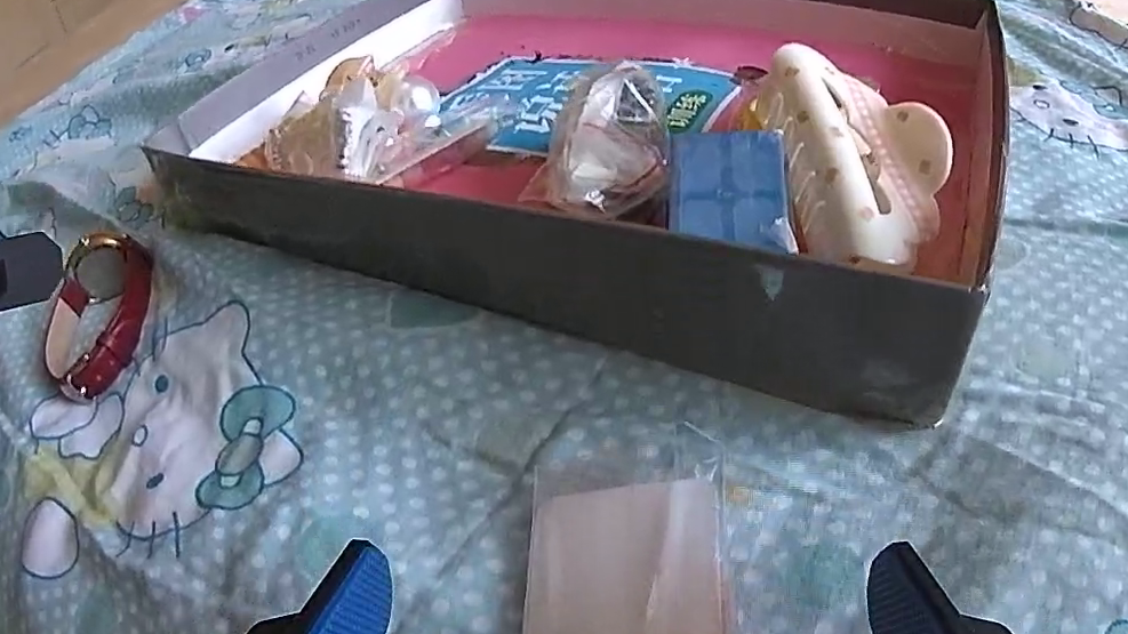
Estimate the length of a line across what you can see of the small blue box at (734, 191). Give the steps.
Real size ≈ 2.8 cm
Opposite edges: (670, 191), (786, 191)
Size in pixels = 786 - 670 = 116 px
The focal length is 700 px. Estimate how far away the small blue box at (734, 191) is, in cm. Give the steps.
Distance from the camera = focal length × real size / size in pixels = 700 × 2.8 / 116 = 16.9 cm
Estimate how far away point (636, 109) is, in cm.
20.3
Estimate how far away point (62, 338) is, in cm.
21.5
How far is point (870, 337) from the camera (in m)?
0.14
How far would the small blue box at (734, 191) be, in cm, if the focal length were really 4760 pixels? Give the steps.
Distance from the camera = focal length × real size / size in pixels = 4760 × 2.8 / 116 = 114.9 cm
